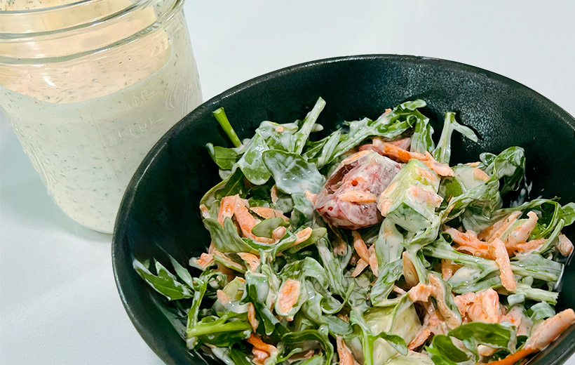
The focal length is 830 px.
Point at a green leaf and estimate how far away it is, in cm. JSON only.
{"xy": [379, 127], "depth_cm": 35.7}
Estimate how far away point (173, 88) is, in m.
0.383
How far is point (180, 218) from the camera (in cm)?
33.7
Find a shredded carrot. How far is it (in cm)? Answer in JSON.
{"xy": [499, 227], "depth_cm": 32.3}
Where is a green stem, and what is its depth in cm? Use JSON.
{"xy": [217, 328], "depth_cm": 29.0}
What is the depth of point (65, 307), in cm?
38.7
